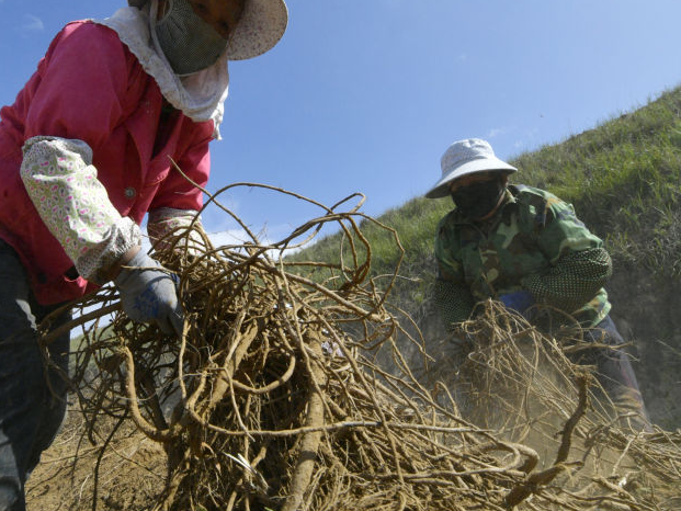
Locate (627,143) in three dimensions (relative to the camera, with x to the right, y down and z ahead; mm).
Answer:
(3574, -1413, 7120)

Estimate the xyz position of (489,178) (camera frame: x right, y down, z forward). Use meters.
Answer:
(0.80, -0.42, 3.01)

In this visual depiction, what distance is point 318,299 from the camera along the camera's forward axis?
5.32 ft

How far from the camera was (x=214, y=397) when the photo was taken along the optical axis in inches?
46.0

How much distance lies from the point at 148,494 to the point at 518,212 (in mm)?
2278

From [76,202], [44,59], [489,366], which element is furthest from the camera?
[489,366]

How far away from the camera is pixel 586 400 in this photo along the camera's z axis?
3.41 feet

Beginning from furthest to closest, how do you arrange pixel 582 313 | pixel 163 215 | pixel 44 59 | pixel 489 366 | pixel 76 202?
1. pixel 582 313
2. pixel 489 366
3. pixel 163 215
4. pixel 44 59
5. pixel 76 202

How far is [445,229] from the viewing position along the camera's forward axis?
323 cm

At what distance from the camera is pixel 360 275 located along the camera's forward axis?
1568mm

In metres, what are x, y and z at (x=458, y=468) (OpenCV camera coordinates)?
(0.27, 0.49, 1.26)

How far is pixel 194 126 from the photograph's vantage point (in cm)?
164

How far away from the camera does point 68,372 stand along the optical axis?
160 cm

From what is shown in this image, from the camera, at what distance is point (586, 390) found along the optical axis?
1.09m

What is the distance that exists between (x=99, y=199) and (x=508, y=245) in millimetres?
2339

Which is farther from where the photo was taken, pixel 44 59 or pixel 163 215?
pixel 163 215

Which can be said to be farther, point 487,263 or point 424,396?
point 487,263

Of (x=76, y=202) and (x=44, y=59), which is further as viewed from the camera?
(x=44, y=59)

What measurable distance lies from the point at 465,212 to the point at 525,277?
49 cm

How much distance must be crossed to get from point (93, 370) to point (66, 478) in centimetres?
104

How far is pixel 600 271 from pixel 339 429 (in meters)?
2.05

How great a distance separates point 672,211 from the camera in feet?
19.1

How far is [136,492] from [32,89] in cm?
142
